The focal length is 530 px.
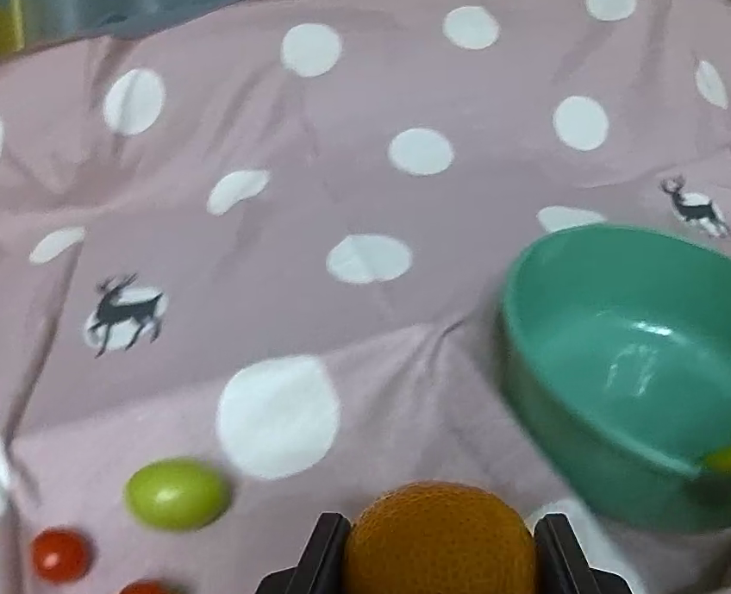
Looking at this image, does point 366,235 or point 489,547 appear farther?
point 366,235

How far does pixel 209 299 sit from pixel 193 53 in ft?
1.017

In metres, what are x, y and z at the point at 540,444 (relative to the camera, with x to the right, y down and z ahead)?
(0.083, 0.069, 0.235)

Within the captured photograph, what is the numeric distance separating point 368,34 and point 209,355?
0.434 metres

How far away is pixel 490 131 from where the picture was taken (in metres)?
0.581

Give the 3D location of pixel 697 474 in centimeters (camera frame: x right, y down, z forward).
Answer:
(12.6, 6.4, 16.5)

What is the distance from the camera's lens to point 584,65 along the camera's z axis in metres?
0.577

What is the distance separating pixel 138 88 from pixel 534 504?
53.9 cm

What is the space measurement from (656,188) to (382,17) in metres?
0.384

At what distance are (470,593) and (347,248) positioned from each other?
369 millimetres

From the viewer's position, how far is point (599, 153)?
572 millimetres

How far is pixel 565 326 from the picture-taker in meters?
0.328

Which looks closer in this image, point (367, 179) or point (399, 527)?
point (399, 527)

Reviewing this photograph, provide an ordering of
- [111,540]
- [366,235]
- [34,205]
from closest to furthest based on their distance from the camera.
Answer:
[111,540]
[366,235]
[34,205]

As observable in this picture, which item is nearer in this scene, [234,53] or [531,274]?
[531,274]

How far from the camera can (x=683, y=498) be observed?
18.1 centimetres

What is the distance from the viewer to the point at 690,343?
1.050ft

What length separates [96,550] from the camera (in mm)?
227

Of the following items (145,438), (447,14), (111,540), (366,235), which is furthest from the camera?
(447,14)

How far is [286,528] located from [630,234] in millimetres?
276

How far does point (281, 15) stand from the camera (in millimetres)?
551

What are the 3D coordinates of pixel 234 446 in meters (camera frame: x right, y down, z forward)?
(-0.072, 0.077, 0.272)

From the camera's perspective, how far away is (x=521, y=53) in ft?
1.930
